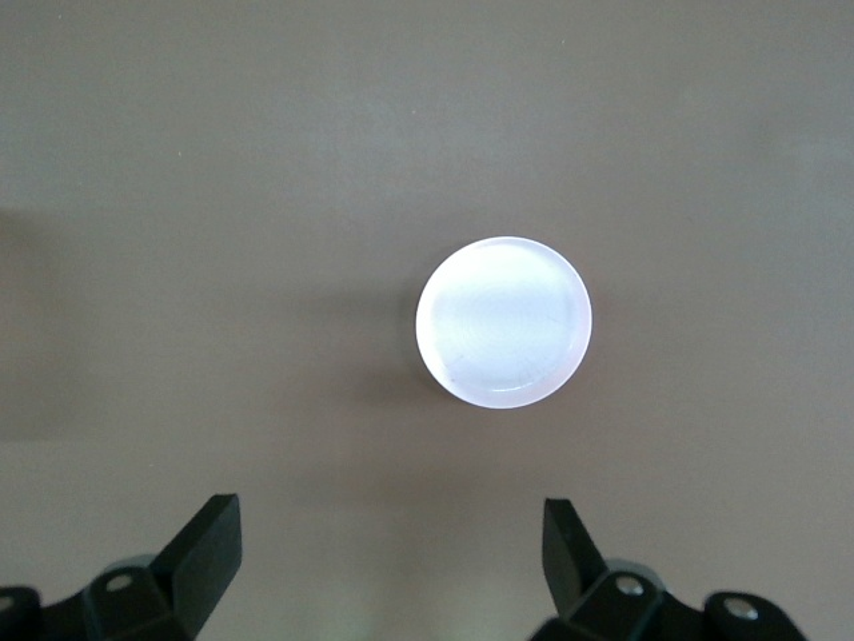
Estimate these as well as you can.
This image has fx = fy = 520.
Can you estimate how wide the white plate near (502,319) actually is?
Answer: ~18.4 cm
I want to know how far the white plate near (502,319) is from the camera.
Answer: ~55.7 cm
